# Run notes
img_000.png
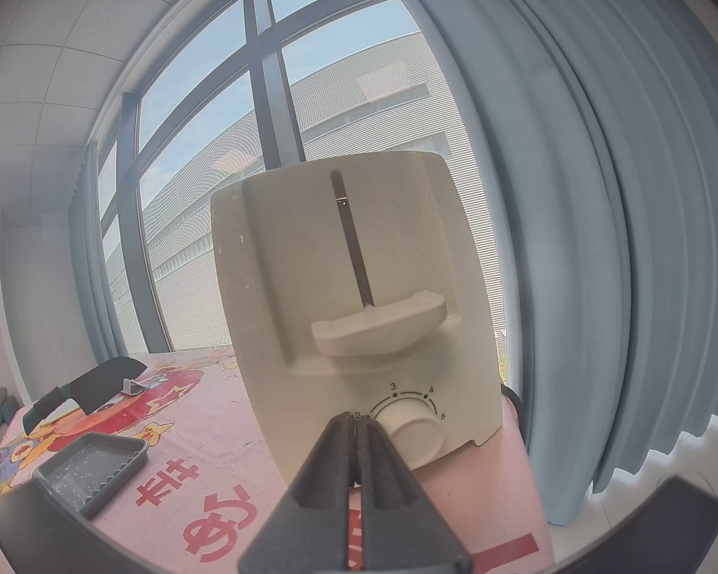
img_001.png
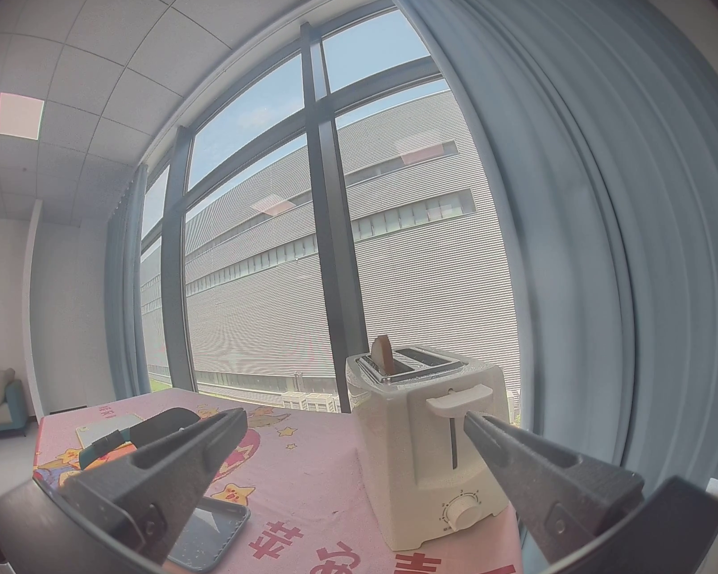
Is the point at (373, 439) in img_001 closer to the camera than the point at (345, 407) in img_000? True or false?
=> False
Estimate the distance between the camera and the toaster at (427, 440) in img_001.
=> 15.3 cm
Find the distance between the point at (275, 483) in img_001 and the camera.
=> 25.0 cm
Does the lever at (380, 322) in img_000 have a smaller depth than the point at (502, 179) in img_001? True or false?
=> True
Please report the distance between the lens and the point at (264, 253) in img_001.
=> 104.9 cm
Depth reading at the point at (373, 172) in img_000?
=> 9.6 cm
